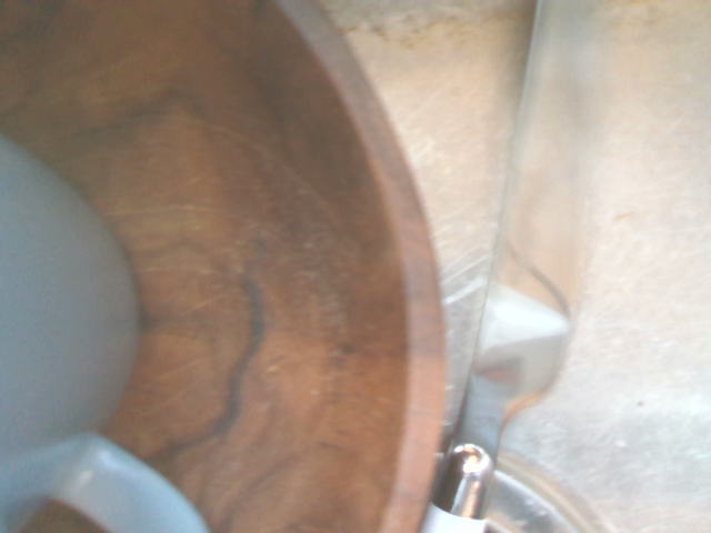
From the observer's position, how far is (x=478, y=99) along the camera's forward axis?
6.60 inches

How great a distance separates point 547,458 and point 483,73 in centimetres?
9.6

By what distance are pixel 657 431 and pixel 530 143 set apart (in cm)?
7.7

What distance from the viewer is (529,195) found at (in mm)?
167

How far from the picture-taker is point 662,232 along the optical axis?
167mm

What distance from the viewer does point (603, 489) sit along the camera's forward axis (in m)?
0.167

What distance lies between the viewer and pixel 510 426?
0.548ft

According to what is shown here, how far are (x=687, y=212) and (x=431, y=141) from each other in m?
0.065

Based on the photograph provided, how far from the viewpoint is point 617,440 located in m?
0.167

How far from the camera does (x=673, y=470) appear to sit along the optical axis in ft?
0.546

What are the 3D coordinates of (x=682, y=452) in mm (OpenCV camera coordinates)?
(80, 47, 167)

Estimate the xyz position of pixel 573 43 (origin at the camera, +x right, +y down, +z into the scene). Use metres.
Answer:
(0.053, -0.053, 0.167)

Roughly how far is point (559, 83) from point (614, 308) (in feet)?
0.187

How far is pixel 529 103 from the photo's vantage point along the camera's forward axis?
0.167 m

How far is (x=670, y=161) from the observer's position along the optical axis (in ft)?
0.548

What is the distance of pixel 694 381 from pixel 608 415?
0.023m

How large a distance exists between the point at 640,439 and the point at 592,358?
23mm

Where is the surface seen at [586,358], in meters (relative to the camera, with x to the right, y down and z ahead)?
(0.056, 0.024, 0.167)
